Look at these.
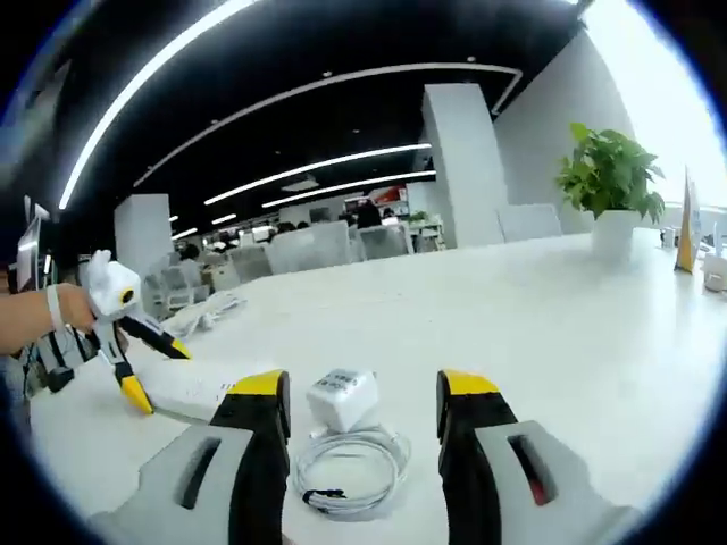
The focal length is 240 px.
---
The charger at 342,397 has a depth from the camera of 150 millimeters.
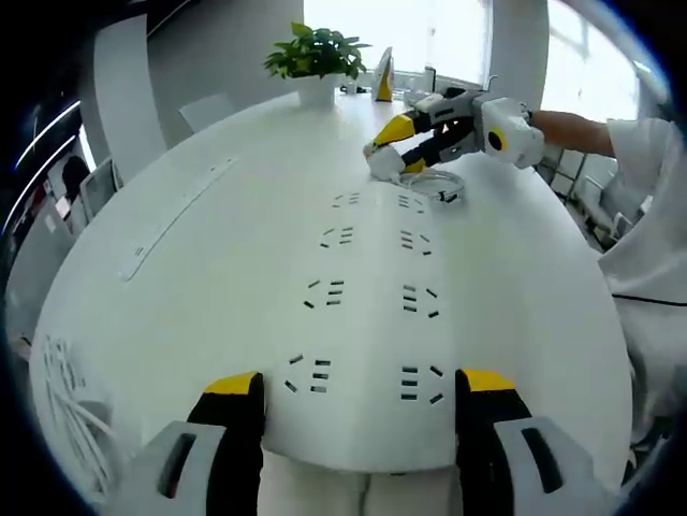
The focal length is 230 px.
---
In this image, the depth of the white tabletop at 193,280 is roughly 164 millimeters.
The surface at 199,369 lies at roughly 115 millimeters from the camera.
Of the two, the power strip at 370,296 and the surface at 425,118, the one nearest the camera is the power strip at 370,296.
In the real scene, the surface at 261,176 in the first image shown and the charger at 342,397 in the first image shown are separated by 5319 millimeters, point to point.
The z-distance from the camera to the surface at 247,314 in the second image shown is 144 millimeters.
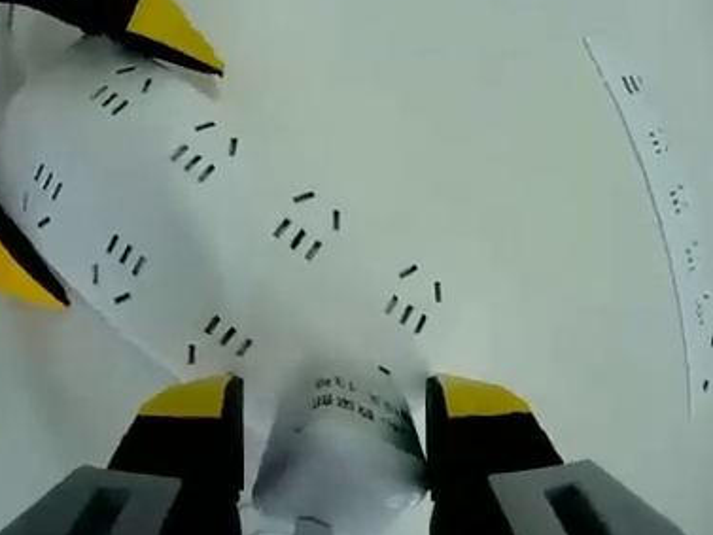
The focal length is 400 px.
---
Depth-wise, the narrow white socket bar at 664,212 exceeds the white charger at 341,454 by 114 millimeters.
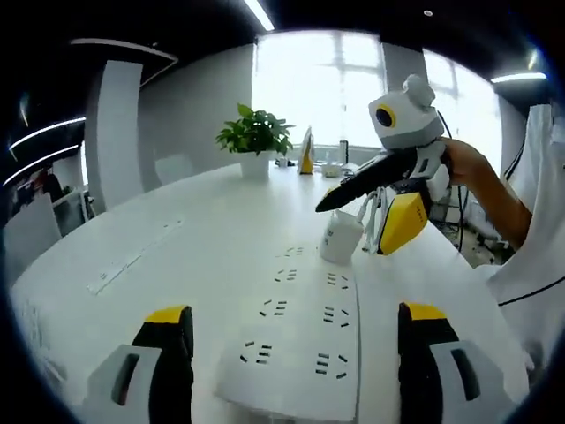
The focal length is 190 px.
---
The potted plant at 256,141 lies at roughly 747 millimeters from the camera.
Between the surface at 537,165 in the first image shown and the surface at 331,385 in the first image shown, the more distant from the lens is the surface at 537,165 in the first image shown.
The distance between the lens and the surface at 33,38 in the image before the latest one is 135 millimeters.
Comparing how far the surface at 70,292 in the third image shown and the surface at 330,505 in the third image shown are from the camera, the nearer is the surface at 330,505 in the third image shown.
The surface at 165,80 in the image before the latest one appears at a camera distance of 124 millimeters.
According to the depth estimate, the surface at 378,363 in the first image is 242 millimeters from the camera.
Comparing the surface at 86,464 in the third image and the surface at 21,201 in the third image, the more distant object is the surface at 86,464 in the third image.
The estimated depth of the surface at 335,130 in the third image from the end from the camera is 409 millimeters.
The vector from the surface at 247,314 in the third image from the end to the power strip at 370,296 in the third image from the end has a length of 89 millimeters.
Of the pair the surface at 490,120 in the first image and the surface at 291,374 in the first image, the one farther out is the surface at 490,120 in the first image.
